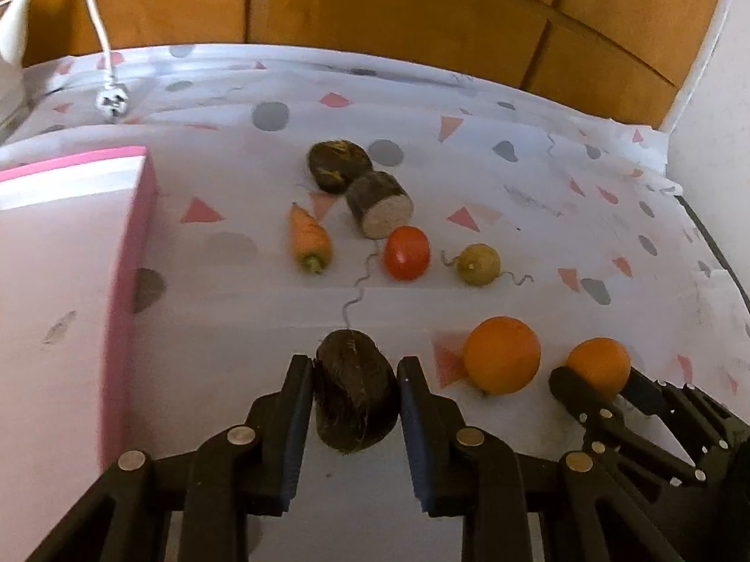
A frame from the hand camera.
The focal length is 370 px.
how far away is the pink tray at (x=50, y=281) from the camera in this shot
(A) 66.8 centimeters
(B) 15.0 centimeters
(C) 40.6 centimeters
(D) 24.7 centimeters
B
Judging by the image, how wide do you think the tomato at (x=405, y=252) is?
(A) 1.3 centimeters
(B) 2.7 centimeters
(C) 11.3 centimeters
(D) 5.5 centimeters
B
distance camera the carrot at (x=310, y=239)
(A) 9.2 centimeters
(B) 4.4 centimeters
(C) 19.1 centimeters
C
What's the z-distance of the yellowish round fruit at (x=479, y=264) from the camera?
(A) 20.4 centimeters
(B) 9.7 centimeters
A
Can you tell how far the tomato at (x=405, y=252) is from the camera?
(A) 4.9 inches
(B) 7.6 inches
B
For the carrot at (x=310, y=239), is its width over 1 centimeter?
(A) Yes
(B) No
A
